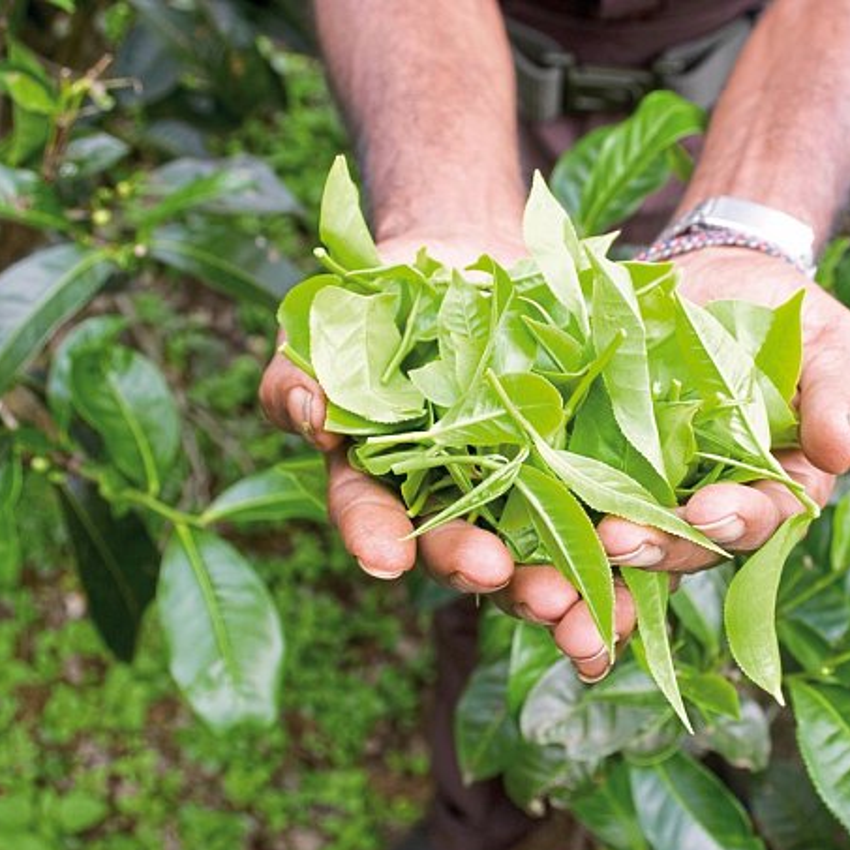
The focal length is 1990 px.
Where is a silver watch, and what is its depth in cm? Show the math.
Pixel: (755, 227)
Endpoints: (691, 211), (815, 244)
Apparent size = √((815 - 691)² + (244 - 211)²) = 128 px
Actual size ≈ 6.0 cm
Distance from the camera = focal length · actual size / apparent size = 1990 · 6.0 / 128 = 93.3 cm
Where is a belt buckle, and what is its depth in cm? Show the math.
Pixel: (605, 89)
Endpoints: (565, 91), (653, 85)
Apparent size = √((653 - 565)² + (91 - 85)²) = 88 px
Actual size ≈ 5.4 cm
Distance from the camera = focal length · actual size / apparent size = 1990 · 5.4 / 88 = 122.1 cm
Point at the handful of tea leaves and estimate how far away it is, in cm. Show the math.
Pixel: (554, 406)
Endpoints: (312, 276), (802, 530)
Apparent size = √((802 - 312)² + (530 - 276)²) = 552 px
Actual size ≈ 20.5 cm
Distance from the camera = focal length · actual size / apparent size = 1990 · 20.5 / 552 = 73.9 cm
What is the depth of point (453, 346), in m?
0.736
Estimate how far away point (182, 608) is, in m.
0.971
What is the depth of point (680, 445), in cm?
74.5
